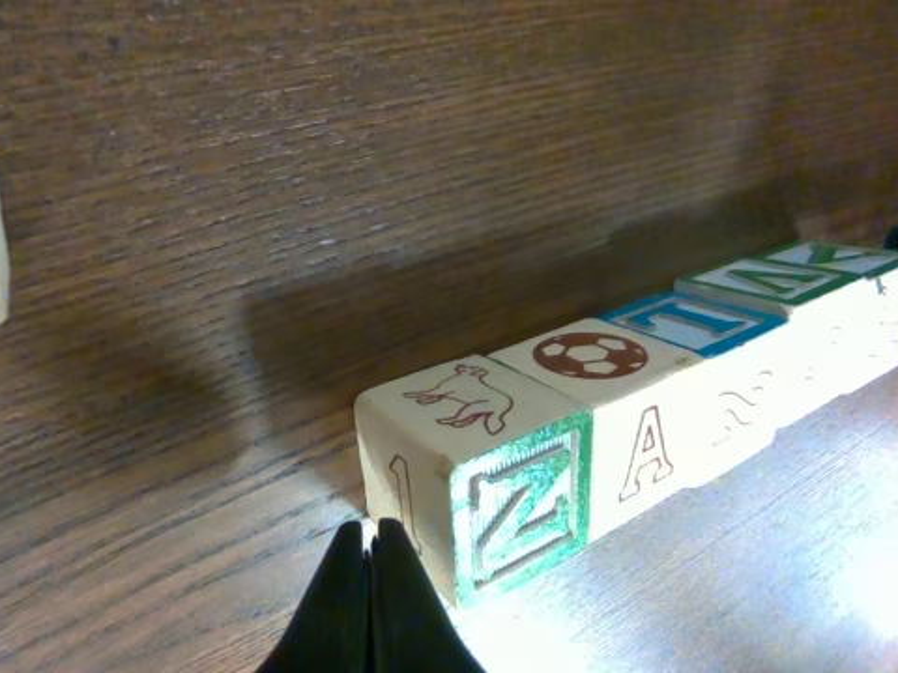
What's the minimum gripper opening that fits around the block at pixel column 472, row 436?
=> 4.4 cm.
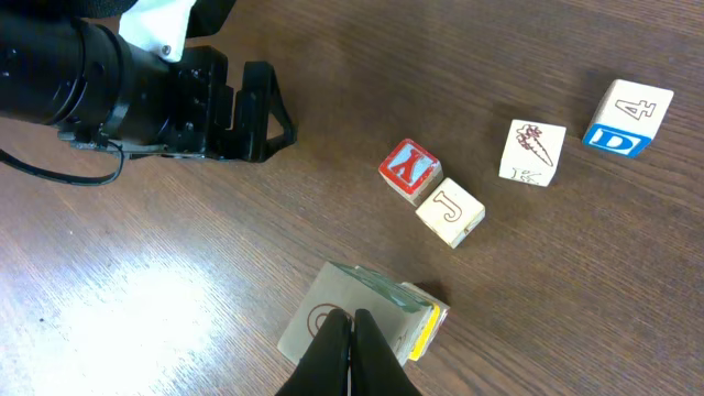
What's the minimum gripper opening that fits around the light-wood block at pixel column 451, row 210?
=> 3.2 cm.
